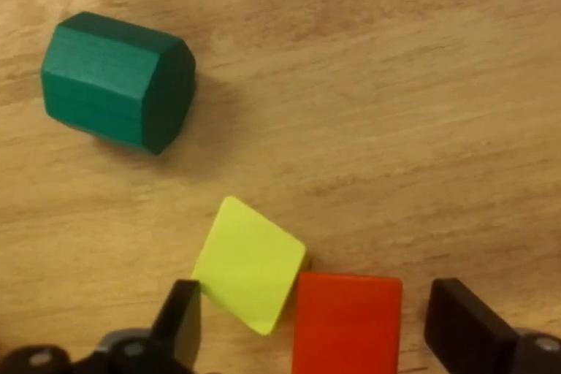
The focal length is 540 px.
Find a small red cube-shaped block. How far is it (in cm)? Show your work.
Location: (345, 347)
Endpoints: (295, 331), (399, 338)
Apparent span = sqrt((399 - 295)^2 + (338 - 331)^2) = 104 px
Actual span: about 2.8 cm
Depth = focal length * actual span / apparent span = 540 * 2.8 / 104 = 14.5 cm
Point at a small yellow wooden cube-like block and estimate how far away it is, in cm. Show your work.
Location: (251, 258)
Endpoints: (228, 310), (268, 220)
Apparent span = sqrt((268 - 228)^2 + (310 - 220)^2) = 98 px
Actual span: about 2.9 cm
Depth = focal length * actual span / apparent span = 540 * 2.9 / 98 = 16.0 cm
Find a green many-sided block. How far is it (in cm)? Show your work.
Location: (118, 66)
Endpoints: (44, 57), (189, 103)
Apparent span = sqrt((189 - 44)^2 + (103 - 57)^2) = 152 px
Actual span: about 5.0 cm
Depth = focal length * actual span / apparent span = 540 * 5.0 / 152 = 17.8 cm
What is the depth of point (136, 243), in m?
0.197
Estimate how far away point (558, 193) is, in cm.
16.7
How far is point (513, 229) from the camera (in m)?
0.169
